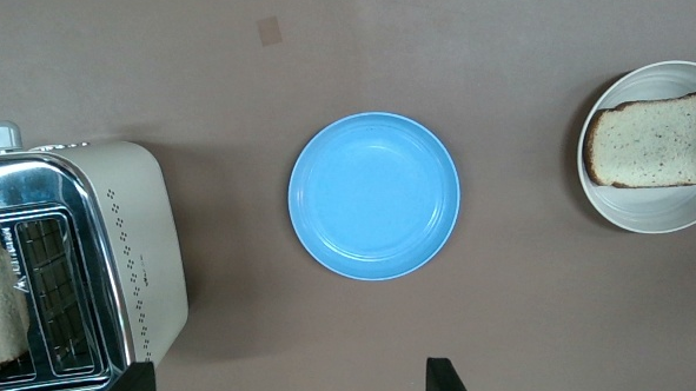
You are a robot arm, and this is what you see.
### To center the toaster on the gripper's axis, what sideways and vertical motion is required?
189 mm to the left, 29 mm up

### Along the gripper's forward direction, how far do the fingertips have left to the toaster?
210 mm

